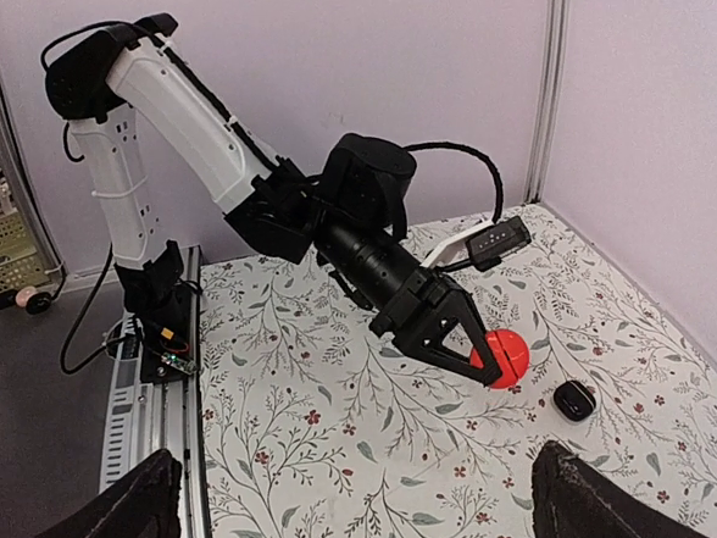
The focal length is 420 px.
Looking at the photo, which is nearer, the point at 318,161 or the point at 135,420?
the point at 135,420

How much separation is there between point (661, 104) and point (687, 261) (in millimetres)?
253

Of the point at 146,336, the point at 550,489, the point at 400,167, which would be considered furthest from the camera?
the point at 146,336

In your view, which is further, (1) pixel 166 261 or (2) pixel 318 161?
(2) pixel 318 161

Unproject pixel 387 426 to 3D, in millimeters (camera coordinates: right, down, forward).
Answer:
(33, 179, 451)

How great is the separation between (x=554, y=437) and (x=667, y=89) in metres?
0.54

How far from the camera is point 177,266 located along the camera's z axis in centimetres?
51.0

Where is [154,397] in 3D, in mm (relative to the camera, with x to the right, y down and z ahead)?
(-263, 167, 477)

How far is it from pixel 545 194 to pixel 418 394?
607 mm

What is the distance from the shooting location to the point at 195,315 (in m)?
0.60

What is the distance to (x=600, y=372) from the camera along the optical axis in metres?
0.49

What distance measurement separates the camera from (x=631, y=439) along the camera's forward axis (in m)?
0.40

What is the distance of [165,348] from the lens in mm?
521

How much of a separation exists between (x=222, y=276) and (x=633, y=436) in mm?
655

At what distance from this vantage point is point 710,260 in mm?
478

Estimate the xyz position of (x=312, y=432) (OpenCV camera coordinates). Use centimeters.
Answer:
(-5.1, 18.5, 44.6)

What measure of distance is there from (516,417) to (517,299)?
216 mm

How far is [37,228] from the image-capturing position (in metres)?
0.59

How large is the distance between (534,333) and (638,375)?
16.6cm

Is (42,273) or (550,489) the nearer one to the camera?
(550,489)

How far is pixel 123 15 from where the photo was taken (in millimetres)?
476

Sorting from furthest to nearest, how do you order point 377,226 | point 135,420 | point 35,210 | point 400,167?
point 35,210
point 135,420
point 377,226
point 400,167

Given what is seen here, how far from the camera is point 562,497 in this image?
0.08 meters
